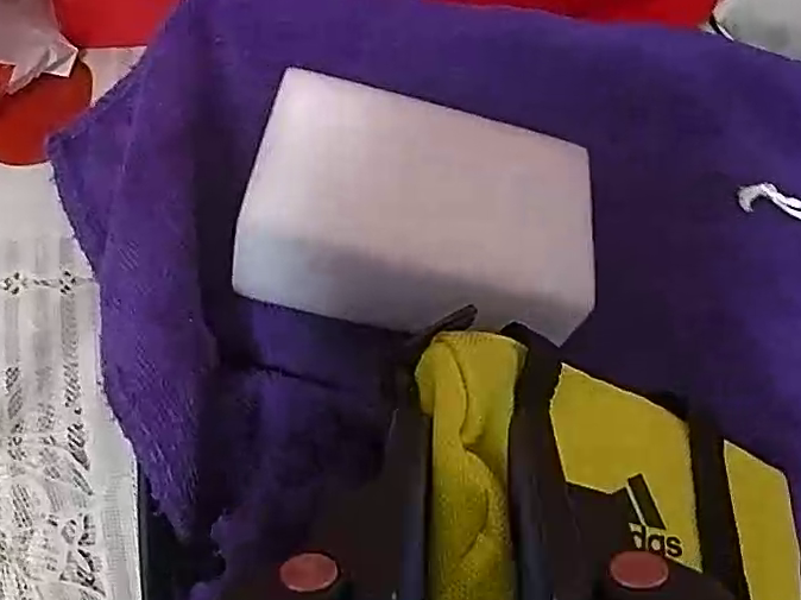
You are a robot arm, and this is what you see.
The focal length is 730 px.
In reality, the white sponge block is 5.5 centimeters wide.
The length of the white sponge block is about 8.0 centimeters.
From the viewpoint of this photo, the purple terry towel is 14.8 centimeters away.
